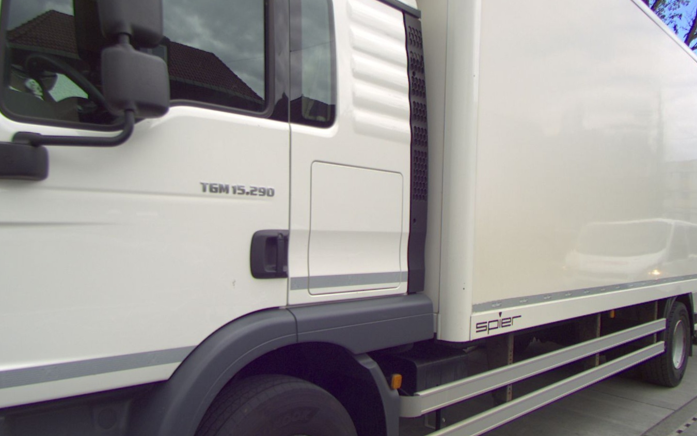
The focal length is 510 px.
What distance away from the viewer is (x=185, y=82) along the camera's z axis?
1.43 meters

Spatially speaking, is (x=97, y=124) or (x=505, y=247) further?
(x=505, y=247)

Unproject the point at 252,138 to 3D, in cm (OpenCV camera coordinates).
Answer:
(-34, -27, 181)

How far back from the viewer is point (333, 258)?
208 centimetres

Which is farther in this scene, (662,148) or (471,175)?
(662,148)

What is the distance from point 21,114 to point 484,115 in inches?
85.8

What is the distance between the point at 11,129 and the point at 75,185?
210mm

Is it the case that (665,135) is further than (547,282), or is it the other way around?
(665,135)

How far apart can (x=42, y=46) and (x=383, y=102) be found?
57.9 inches

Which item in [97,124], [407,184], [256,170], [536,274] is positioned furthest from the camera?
[536,274]

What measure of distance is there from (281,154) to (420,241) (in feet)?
3.37

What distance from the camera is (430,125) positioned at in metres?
2.70

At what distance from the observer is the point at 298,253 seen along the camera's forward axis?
2108 millimetres

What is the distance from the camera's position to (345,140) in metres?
2.17

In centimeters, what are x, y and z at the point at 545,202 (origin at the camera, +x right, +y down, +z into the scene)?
(123, -9, 333)

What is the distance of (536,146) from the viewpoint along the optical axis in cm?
323

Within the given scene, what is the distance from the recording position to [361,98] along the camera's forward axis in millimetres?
2097

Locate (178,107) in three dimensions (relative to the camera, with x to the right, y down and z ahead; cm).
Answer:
(-56, -35, 166)

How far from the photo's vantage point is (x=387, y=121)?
2.48m

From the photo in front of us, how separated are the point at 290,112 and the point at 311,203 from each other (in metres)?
0.35

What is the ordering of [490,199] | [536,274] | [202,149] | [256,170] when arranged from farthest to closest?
[536,274] → [490,199] → [256,170] → [202,149]

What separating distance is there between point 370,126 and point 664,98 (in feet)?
12.7

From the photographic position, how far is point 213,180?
1871 mm
